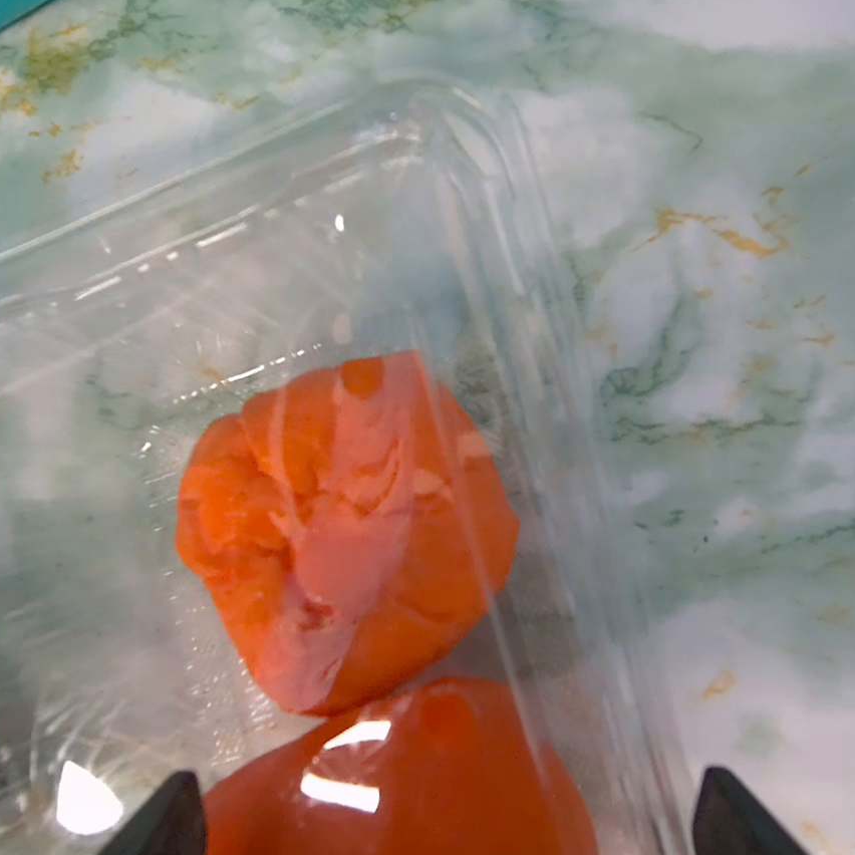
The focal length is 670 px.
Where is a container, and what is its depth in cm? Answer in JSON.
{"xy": [27, 397], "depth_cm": 19.1}
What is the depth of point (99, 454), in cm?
18.5
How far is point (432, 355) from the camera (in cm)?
16.5
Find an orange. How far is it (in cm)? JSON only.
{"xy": [348, 527], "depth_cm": 12.5}
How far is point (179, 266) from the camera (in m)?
0.182
